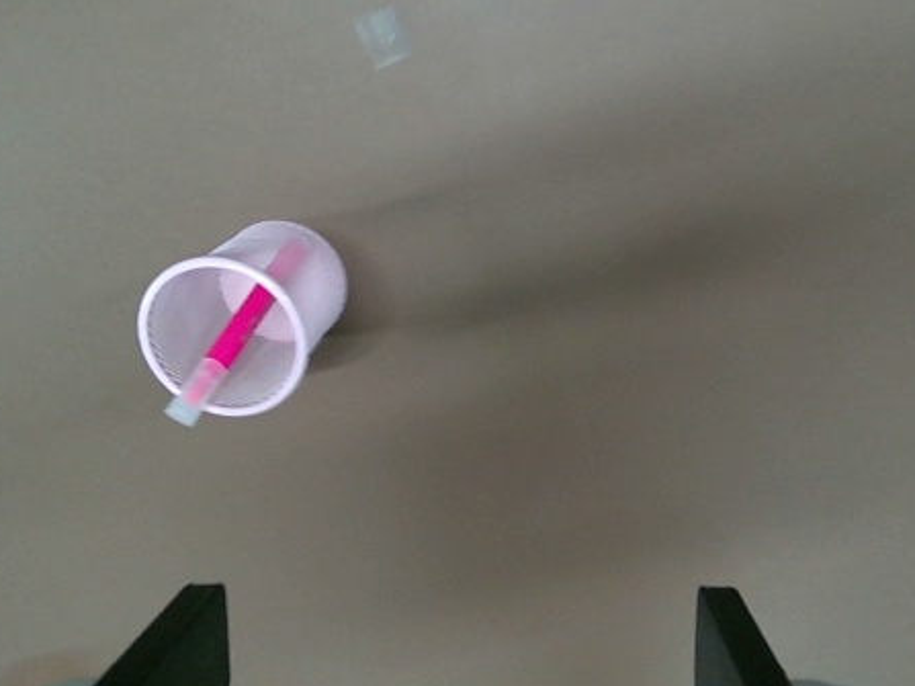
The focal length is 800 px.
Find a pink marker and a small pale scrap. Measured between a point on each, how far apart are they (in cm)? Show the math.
Pink marker: pixel (185, 408), depth ≈ 42.4 cm
Small pale scrap: pixel (379, 29), depth ≈ 44.9 cm
Offset across the image ≈ 23.4 cm
Depth offset = 44.9 - 42.4 = 2.5 cm
Total distance = √(offset across the image² + depth offset²) = √(23.4² + 2.5²) = 23.5 cm
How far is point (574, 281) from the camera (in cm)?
49.7
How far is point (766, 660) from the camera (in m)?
0.121
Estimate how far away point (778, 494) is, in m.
0.543
